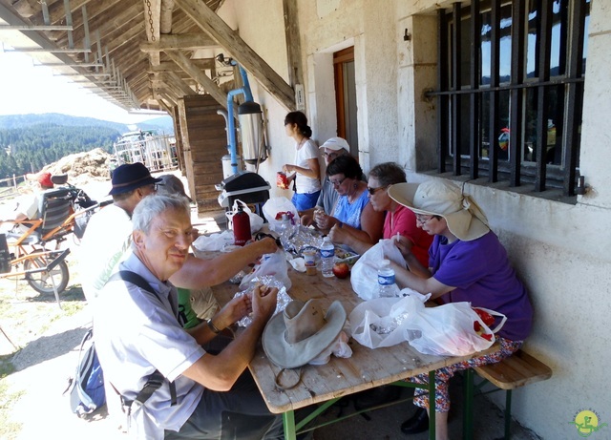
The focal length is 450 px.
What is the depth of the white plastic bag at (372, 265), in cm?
217.6
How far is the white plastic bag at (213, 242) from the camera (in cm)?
320.7
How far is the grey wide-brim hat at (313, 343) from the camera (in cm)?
168.8
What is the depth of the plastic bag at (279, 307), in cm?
224.9
